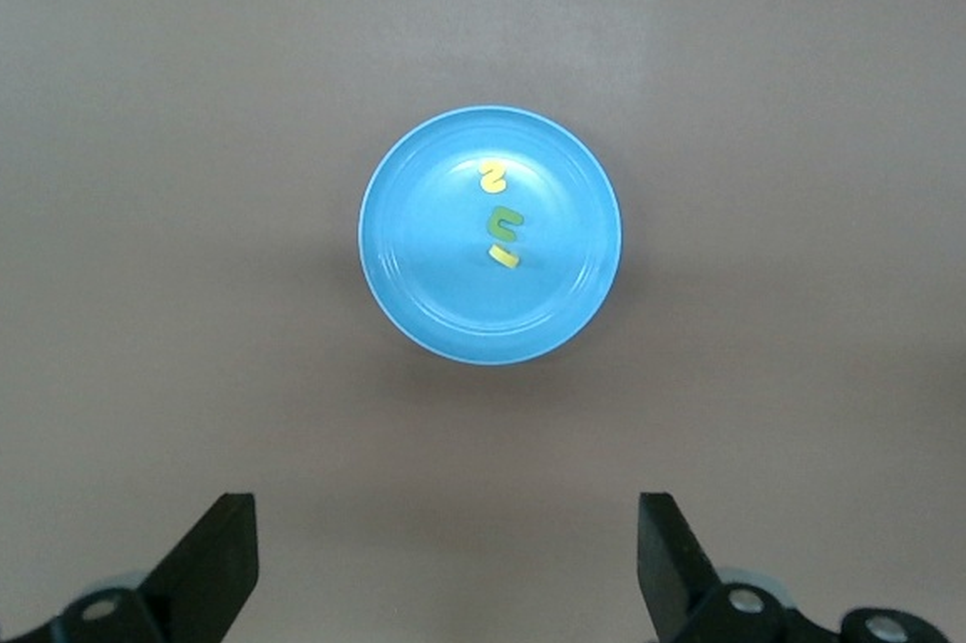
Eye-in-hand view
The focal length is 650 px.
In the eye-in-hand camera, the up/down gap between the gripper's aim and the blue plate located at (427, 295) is 0.5 centimeters up.
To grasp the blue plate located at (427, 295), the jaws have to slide left.
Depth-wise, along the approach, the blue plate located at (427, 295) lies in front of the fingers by 34.8 centimeters.
